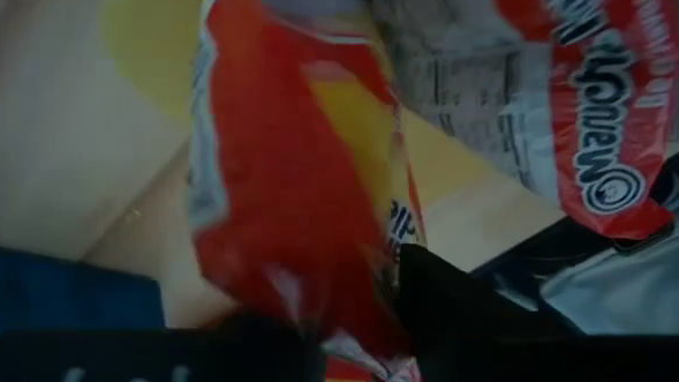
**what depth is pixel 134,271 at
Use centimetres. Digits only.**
25

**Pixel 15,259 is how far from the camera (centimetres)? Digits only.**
21

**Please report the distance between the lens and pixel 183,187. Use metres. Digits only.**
0.21

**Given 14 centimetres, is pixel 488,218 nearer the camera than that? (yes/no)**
No.

